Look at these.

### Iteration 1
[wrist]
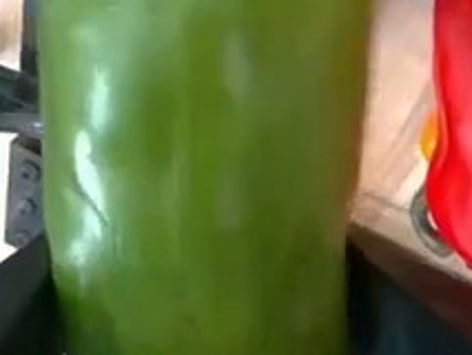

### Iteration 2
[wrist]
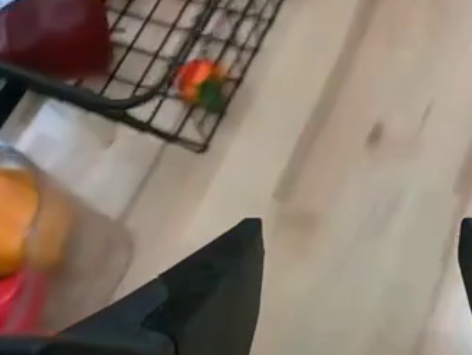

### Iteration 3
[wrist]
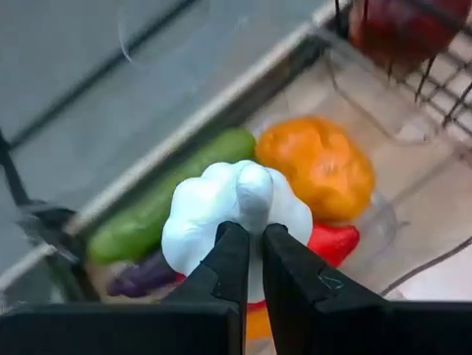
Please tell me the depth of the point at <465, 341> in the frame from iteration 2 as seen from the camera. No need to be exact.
253 millimetres
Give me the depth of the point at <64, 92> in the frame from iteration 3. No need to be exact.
1444 millimetres
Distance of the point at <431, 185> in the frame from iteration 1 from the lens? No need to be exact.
145 millimetres
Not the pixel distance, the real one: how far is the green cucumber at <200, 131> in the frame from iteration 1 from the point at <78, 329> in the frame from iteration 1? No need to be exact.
30 millimetres
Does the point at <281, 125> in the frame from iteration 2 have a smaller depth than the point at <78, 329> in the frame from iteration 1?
no
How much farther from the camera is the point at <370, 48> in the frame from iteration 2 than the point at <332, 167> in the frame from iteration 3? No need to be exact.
123 millimetres
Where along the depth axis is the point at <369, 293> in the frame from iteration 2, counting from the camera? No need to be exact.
277 millimetres
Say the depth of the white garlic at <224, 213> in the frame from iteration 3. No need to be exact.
114 millimetres
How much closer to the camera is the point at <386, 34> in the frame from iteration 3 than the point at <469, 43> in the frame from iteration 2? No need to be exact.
72 millimetres
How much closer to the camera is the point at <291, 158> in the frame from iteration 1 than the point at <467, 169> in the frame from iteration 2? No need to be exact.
197 millimetres
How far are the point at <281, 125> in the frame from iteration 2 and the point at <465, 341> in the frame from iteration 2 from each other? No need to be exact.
183 millimetres
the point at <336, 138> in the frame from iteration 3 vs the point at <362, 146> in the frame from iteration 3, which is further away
the point at <362, 146> in the frame from iteration 3
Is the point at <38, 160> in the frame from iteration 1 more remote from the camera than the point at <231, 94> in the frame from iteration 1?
yes
